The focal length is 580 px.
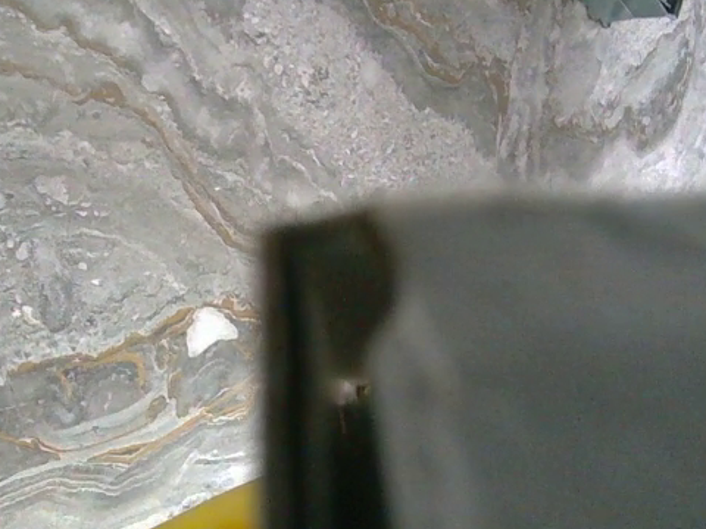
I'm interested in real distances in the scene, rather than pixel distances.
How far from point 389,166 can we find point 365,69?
1.74 inches

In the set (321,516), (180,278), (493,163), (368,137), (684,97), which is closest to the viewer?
(321,516)

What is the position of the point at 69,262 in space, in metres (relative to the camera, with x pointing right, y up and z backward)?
(-0.090, 0.001, -0.179)

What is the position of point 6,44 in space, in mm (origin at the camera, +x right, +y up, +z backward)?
(-97, 62, -157)

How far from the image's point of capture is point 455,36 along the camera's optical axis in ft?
0.914

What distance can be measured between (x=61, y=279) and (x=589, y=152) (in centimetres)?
33.2

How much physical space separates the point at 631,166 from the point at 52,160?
1.301 feet

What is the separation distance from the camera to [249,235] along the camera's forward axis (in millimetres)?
222

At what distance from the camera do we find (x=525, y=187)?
343mm

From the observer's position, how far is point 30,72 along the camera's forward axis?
0.162 m

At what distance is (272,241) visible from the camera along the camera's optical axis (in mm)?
230

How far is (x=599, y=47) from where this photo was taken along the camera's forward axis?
370 mm

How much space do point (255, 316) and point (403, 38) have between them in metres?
0.138

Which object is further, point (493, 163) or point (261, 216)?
point (493, 163)

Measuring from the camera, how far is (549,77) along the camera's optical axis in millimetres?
338

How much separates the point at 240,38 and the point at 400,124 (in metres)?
0.088

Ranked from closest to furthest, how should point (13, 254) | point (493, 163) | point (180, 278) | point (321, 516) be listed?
point (321, 516) → point (13, 254) → point (180, 278) → point (493, 163)

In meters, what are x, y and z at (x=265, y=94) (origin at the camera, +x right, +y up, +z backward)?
(-0.033, 0.064, -0.216)

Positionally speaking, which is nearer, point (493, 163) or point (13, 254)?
point (13, 254)

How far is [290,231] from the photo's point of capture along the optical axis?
23.4 centimetres

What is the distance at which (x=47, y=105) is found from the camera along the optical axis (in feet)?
0.547

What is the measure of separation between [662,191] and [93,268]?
0.449 m
